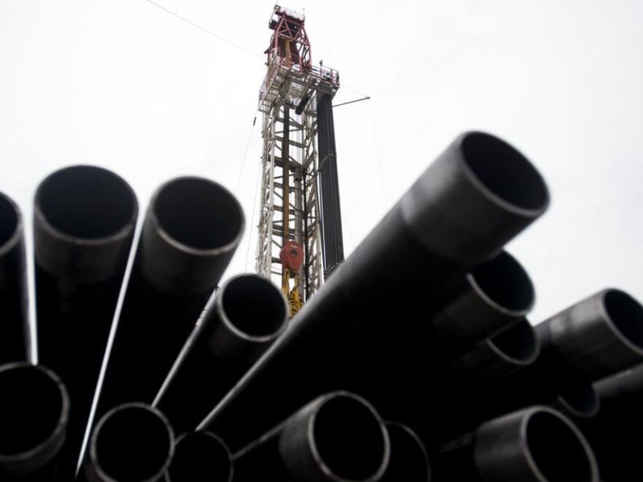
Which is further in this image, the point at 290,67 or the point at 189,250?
the point at 290,67

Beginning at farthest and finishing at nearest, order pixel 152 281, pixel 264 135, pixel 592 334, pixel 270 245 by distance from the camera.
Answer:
pixel 264 135 > pixel 270 245 > pixel 592 334 > pixel 152 281

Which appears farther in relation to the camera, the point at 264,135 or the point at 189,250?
the point at 264,135

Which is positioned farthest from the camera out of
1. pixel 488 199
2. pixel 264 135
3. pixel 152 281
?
pixel 264 135

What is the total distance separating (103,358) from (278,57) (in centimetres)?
2790

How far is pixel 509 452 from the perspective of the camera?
2.86 meters

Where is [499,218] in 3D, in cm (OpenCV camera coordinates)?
(91, -12, 263)

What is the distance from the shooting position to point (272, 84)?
1149 inches

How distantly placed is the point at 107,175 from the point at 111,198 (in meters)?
0.15

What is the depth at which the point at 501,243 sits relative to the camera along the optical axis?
2867 millimetres

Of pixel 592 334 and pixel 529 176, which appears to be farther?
pixel 592 334

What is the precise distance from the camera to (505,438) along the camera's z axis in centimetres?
294

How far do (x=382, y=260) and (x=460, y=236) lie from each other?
1.86ft

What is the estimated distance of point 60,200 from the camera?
3.10m

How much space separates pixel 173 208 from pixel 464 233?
178 cm

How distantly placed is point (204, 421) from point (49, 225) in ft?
9.82

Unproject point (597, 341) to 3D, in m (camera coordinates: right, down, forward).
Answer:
(2.04, 0.74, 3.84)

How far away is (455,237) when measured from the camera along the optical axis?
2.83m

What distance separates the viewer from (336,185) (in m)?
24.6

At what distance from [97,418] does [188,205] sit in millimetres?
2446

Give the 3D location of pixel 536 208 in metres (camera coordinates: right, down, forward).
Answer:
(1.16, -0.18, 2.78)

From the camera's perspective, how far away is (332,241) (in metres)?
23.0

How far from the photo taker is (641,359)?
12.4 feet
